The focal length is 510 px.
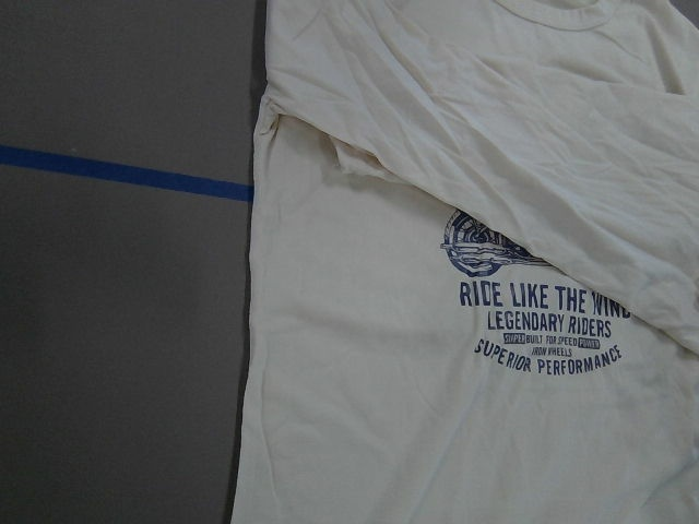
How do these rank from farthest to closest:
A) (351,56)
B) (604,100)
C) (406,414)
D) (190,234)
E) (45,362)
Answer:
1. (604,100)
2. (351,56)
3. (406,414)
4. (190,234)
5. (45,362)

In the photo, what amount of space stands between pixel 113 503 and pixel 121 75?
0.756ft

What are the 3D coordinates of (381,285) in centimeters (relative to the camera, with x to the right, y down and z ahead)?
(2.0, 1.3, 31.9)

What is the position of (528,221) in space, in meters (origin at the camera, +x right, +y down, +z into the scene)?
(0.127, -0.031, 0.362)

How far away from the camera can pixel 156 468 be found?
264 mm

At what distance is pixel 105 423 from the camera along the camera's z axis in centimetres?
25.9

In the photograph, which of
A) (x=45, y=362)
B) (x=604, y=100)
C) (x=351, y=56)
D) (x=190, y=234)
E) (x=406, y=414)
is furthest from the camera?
(x=604, y=100)

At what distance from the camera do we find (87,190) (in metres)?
0.273

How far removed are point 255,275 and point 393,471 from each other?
0.470 feet

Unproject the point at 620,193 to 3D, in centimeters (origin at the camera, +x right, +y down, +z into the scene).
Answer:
(21.5, -5.7, 40.2)

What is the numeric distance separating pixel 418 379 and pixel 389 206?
0.112 meters

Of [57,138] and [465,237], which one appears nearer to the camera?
[57,138]

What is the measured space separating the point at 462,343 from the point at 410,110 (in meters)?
0.161

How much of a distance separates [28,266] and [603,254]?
37.3 cm

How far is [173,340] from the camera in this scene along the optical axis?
27.6 cm

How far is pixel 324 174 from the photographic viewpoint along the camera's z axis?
1.057 feet

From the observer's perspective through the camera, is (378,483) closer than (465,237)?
Yes

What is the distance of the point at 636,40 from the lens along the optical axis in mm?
445

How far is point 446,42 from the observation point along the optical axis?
37.2 centimetres

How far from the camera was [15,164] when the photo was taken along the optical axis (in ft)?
0.863

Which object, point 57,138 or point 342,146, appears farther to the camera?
point 342,146

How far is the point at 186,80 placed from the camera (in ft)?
0.987

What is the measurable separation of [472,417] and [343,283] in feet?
0.396
